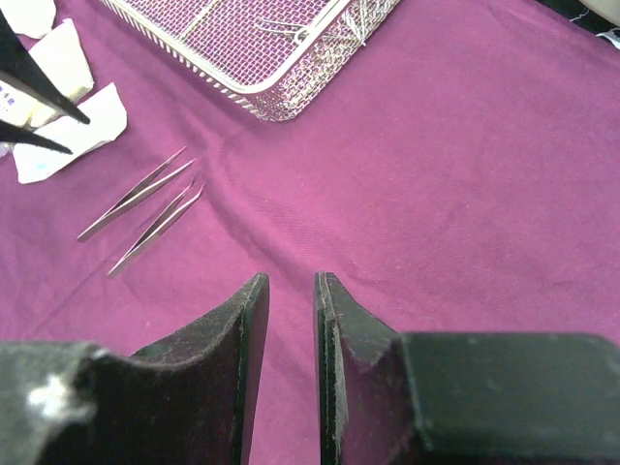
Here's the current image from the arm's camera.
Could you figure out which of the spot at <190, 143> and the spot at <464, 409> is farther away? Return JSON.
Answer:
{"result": "spot at <190, 143>"}
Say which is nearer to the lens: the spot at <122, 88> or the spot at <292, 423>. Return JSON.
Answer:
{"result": "spot at <292, 423>"}
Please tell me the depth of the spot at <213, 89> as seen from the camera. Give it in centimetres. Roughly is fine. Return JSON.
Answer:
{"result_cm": 36}
